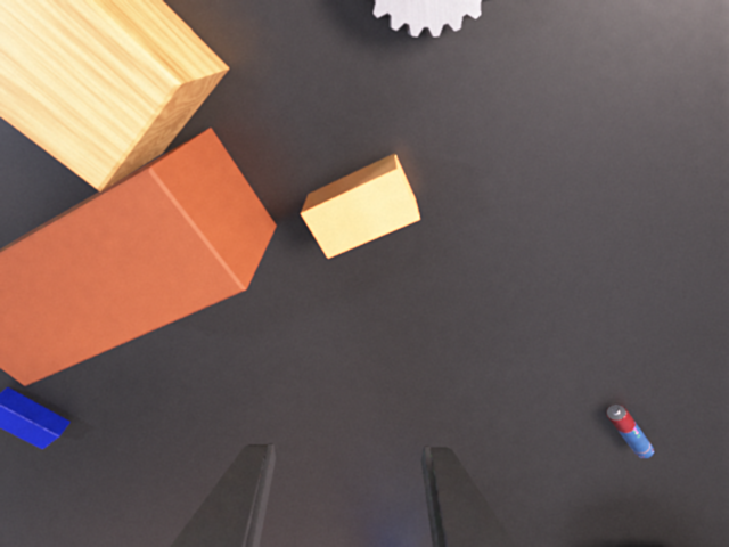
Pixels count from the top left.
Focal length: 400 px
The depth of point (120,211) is 11.9 cm.
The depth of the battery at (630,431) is 22.9 cm.
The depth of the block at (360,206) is 15.0 cm.
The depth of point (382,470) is 27.1 cm.
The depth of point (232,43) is 14.0 cm.
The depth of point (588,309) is 19.7 cm.
